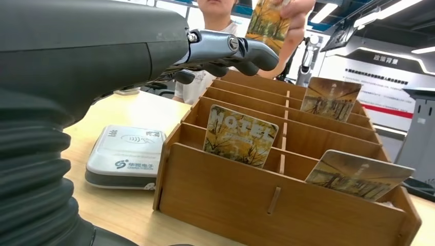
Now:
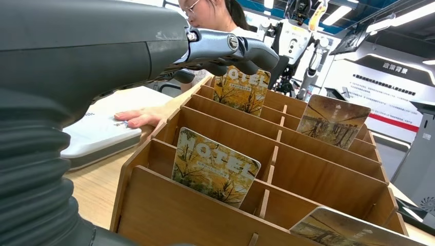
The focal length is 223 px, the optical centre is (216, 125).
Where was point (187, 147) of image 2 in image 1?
[217, 121]
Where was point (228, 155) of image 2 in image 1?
[251, 123]
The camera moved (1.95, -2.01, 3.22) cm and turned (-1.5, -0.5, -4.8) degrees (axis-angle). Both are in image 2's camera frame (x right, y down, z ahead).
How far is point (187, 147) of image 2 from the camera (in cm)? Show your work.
Same point in image 1: (217, 121)
Lens distortion: small
With the camera's turn undone = (217, 121) rotated by (1.5, 0.5, 4.8) degrees = (220, 115)
Parallax in x = 220 - 187 = 33 px
Pixels from centre = 220 - 216 = 4 px
Depth = (focal length * move right - pixels from centre * move ahead) / parallax = (223 * 1.95 - 4 * 3.22) / 33 = (434.85 - 12.88) / 33 = 421.97 / 33 = 12.8 cm
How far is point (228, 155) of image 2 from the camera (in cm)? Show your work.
Same point in image 1: (251, 123)
Lens distortion: small
With the camera's turn undone = (251, 123) rotated by (1.5, 0.5, 4.8) degrees = (253, 120)
Parallax in y = 120 - 155 = -35 px
Pixels from centre = 120 - 125 = -5 px
Depth = (focal length * move down - pixels from centre * move ahead) / parallax = (223 * (-2.01) - (-5) * 3.22) / (-35) = (-448.23 - (-16.1)) / (-35) = -432.13 / (-35) = 12.3 cm
